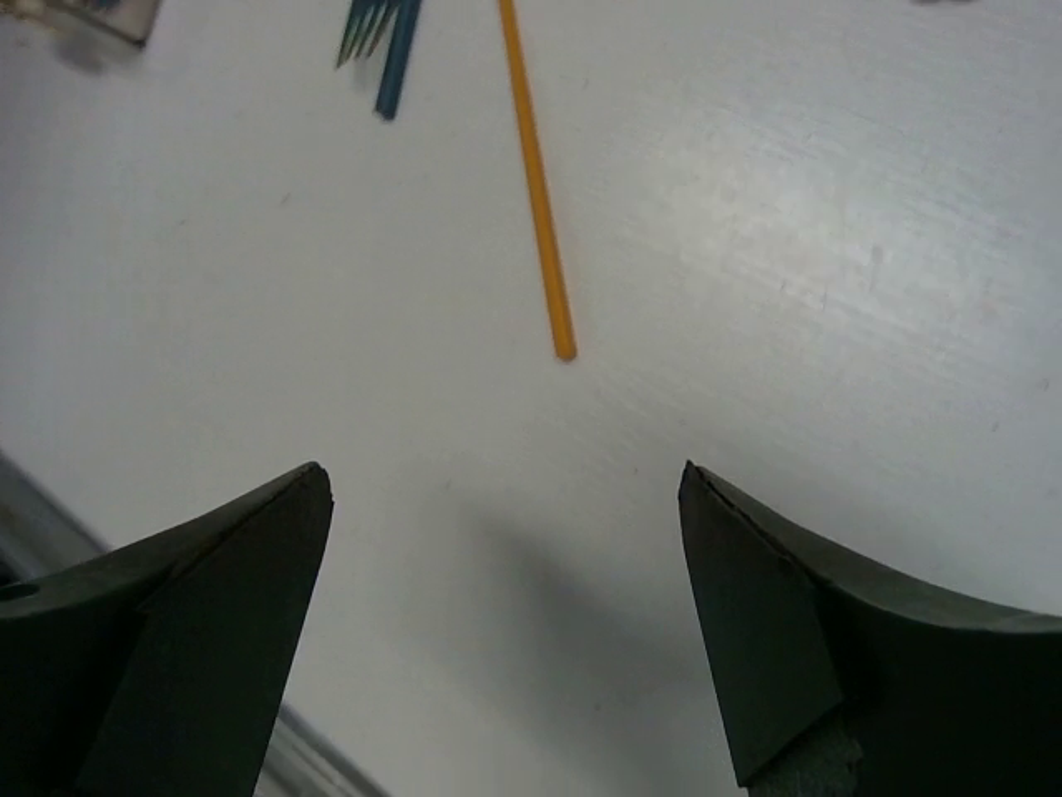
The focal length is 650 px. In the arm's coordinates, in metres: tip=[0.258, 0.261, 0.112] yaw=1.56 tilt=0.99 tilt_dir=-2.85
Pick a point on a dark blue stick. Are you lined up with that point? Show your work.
Dark blue stick: pixel (395, 65)
Where the gripper would land, going straight down: (618, 464)
Offset right in the image ≈ -0.087 m
Offset up in the image ≈ 0.156 m
Image right, in the arm's axes = (cos(yaw), sin(yaw)) = (cos(1.56), sin(1.56)) = (0.011, 1.000)
Image up, in the arm's axes = (-sin(yaw), cos(yaw)) = (-1.000, 0.011)
Move = offset right × image right + offset up × image up = -0.087 × (0.011, 1.000) + 0.156 × (-1.000, 0.011) = (-0.157, -0.085) m
Goal = tip + move = (0.258, 0.261) + (-0.157, -0.085) = (0.101, 0.176) m
Distance to move = √((-0.157)² + (-0.085)²) = 0.179 m
Lined up (within 0.02 m)? 0.179 ≥ 0.02, so no
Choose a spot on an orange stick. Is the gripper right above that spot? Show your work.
Orange stick: pixel (558, 308)
Where the gripper would land, going straight down: (618, 464)
Offset right in the image ≈ -0.021 m
Offset up in the image ≈ 0.056 m
Image right, in the arm's axes = (cos(yaw), sin(yaw)) = (cos(1.56), sin(1.56)) = (0.011, 1.000)
Image up, in the arm's axes = (-sin(yaw), cos(yaw)) = (-1.000, 0.011)
Move = offset right × image right + offset up × image up = -0.021 × (0.011, 1.000) + 0.056 × (-1.000, 0.011) = (-0.056, -0.020) m
Goal = tip + move = (0.258, 0.261) + (-0.056, -0.020) = (0.202, 0.241) m
Distance to move = √((-0.056)² + (-0.020)²) = 0.059 m
Lined up (within 0.02 m)? 0.059 ≥ 0.02, so no
